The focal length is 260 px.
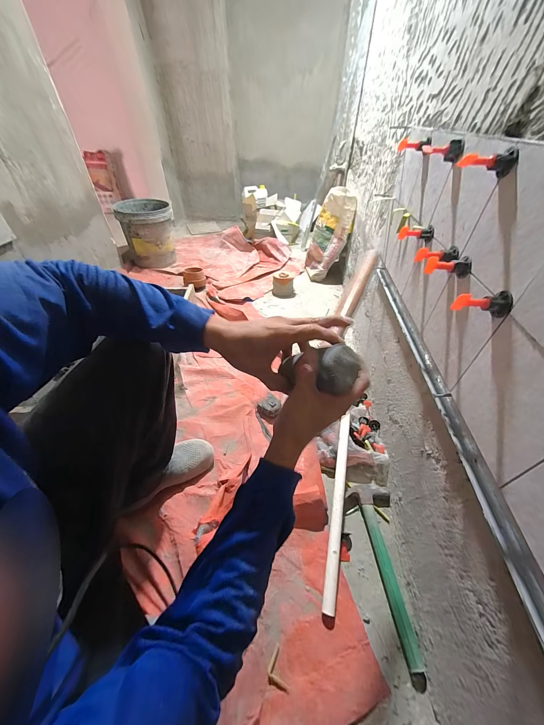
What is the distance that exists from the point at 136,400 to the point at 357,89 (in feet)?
6.200

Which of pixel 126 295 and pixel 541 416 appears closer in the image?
pixel 541 416

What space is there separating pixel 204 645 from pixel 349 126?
7.202 feet

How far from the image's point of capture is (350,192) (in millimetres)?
1367

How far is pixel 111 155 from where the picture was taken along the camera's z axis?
78.06 inches

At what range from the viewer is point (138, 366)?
17.97 inches

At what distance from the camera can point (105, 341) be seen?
41.0cm

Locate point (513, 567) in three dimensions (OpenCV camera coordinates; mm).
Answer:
(271, 231, 292)

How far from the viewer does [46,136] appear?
3.403 feet

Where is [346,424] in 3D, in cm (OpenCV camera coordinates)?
(20.6, 17.2, 72.3)

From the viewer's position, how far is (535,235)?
289 millimetres

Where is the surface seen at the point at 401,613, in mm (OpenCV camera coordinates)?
(247, 479, 494)

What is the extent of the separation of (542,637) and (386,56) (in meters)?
1.558

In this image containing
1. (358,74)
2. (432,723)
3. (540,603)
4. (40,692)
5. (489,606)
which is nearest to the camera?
(40,692)

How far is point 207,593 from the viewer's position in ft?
0.860

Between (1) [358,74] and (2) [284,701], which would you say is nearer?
(2) [284,701]

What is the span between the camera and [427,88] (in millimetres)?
625

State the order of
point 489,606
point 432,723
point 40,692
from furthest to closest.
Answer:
point 432,723 → point 489,606 → point 40,692

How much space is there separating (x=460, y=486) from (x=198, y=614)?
400mm

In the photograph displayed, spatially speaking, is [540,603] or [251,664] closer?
[540,603]

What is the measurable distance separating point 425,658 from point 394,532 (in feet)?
0.657

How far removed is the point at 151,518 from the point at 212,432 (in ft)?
0.858

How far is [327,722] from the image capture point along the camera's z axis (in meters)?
0.418
